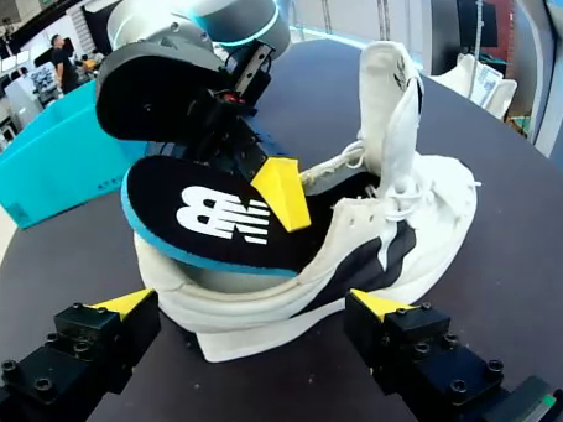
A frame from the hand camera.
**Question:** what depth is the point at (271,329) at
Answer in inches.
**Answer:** Approximately 6.7 inches

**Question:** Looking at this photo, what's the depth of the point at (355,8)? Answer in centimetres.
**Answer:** Approximately 315.7 centimetres

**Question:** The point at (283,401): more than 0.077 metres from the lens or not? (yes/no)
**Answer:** Yes

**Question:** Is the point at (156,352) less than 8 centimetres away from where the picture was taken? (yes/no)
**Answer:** No

